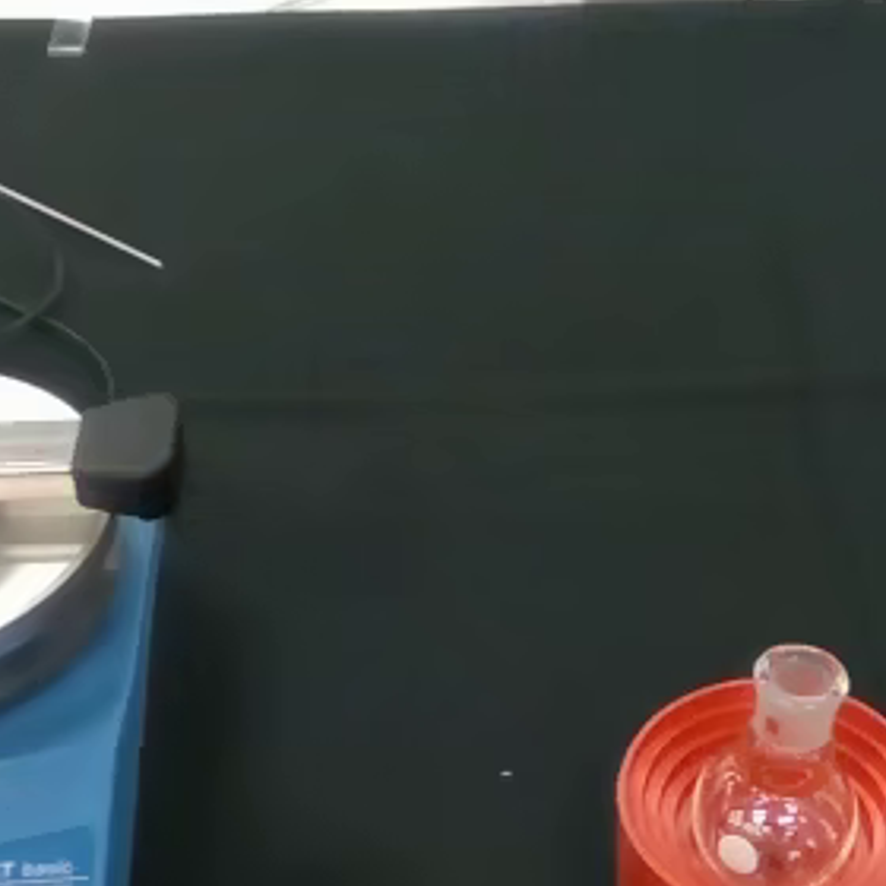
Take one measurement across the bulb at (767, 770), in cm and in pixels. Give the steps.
Physical span ≈ 3.9 cm
Endpoints: (704, 770), (836, 770)
Span in the image = 836 - 704 = 132 px
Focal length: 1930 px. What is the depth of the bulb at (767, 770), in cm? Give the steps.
Depth = focal length · physical span / span in the image = 1930 · 3.9 / 132 = 57.0 cm
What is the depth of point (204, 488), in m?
0.75
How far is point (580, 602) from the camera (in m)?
0.70
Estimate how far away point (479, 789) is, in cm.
63.6
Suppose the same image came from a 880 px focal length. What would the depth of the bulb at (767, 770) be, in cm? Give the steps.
Depth = focal length · physical span / span in the image = 880 · 3.9 / 132 = 26.0 cm
